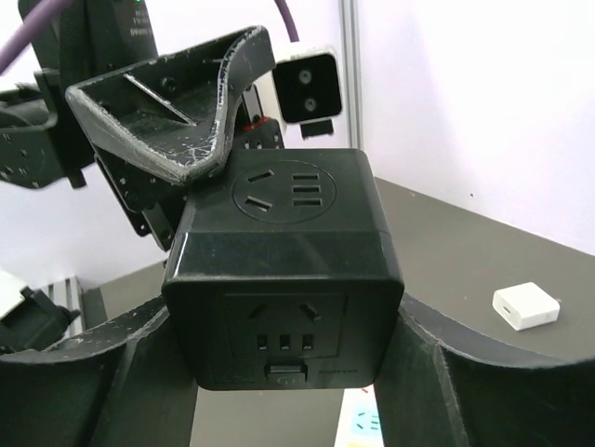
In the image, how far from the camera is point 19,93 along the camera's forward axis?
0.265 meters

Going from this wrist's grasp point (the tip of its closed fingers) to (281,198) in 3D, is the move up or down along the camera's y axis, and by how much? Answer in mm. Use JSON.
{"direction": "up", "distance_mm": 28}

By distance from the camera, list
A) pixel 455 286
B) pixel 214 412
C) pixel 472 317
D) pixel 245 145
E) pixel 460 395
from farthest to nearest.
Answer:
pixel 455 286, pixel 472 317, pixel 214 412, pixel 245 145, pixel 460 395

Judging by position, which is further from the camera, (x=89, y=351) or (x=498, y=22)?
(x=498, y=22)

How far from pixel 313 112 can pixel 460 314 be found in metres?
0.408

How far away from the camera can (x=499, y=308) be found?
504 millimetres

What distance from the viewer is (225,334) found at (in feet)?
0.320

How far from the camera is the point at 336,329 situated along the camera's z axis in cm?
9.7

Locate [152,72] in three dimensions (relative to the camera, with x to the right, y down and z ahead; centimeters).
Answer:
(-6.2, -6.6, 15.6)

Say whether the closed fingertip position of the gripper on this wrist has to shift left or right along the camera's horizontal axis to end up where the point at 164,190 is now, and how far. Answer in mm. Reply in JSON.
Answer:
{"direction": "left", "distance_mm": 62}

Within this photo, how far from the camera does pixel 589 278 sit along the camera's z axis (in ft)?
1.787

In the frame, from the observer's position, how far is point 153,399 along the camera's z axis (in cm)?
8.6

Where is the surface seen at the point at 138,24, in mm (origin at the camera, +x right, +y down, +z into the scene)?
(-95, -121, 217)

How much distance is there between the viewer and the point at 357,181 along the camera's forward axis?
0.360 feet

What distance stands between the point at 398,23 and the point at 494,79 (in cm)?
24.8

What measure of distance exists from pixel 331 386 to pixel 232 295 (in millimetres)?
54

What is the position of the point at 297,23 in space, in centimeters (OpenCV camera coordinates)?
(-0.1, -44.9, 80.3)

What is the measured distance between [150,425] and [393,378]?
64mm

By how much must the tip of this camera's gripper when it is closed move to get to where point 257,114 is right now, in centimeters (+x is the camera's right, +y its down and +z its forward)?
(-2.0, -8.7, 6.9)

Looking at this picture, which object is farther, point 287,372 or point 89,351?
point 287,372

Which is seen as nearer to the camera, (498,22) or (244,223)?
(244,223)

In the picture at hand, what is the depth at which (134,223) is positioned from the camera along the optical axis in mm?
184

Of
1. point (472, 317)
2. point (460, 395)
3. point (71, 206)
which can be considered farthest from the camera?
point (71, 206)

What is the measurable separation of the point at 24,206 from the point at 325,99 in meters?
0.668

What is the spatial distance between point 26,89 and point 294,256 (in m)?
0.296

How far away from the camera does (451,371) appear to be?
6.4cm

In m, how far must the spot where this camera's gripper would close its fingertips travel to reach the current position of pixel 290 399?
0.337
